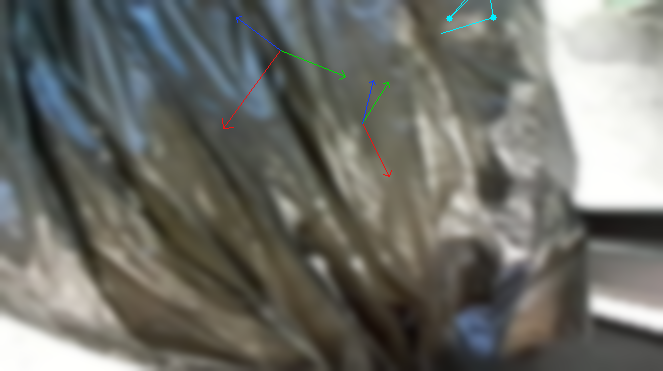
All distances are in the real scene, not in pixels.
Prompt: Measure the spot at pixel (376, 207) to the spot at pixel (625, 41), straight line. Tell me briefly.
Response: approx 53.5 inches

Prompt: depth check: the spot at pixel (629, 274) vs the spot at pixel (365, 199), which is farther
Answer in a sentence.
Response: The spot at pixel (629, 274) is further away.

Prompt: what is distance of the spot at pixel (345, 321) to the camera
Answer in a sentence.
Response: The camera is 5.4 inches from the spot at pixel (345, 321).

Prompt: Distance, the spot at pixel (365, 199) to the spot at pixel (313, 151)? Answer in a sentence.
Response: The distance is about 1.0 inches.

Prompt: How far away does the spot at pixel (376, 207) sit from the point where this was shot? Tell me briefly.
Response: About 5.2 inches from the camera.

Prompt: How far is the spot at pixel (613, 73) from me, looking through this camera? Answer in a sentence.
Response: I'd estimate 41.7 inches.

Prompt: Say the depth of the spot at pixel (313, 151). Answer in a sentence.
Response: The spot at pixel (313, 151) sits about 5.3 inches away.

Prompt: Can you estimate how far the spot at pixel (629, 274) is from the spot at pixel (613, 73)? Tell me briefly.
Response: roughly 45.3 inches

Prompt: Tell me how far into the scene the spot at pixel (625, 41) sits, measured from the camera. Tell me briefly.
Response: 42.4 inches, roughly.

